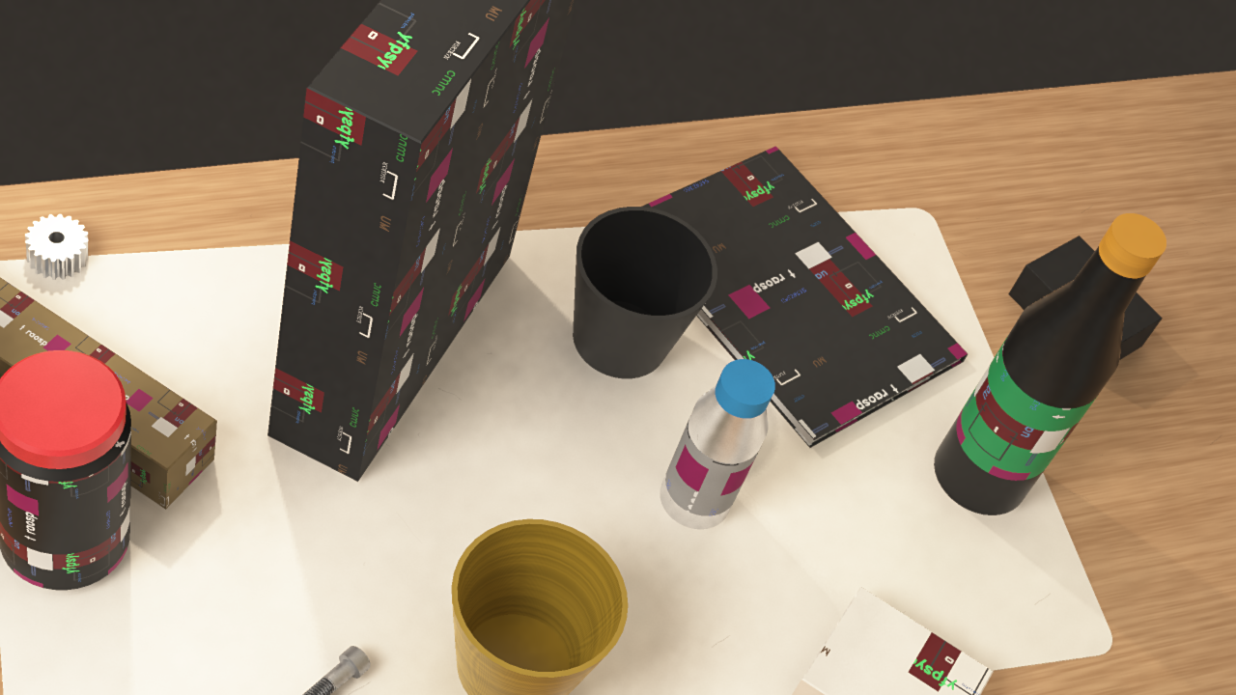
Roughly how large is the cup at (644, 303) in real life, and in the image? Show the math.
Real size ≈ 10.1 cm
Edges: (641, 376), (649, 208)
Apparent size = sqrt((649 - 641)^2 + (376 - 208)^2) = 168 px
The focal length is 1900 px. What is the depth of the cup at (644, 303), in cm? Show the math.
Depth = focal length * real size / apparent size = 1900 * 10.1 / 168 = 114.2 cm
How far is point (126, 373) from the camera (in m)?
1.034
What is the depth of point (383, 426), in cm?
106.6
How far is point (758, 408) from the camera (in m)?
1.016
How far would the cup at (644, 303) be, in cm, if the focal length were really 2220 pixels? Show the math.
Depth = focal length * real size / apparent size = 2220 * 10.1 / 168 = 133.5 cm
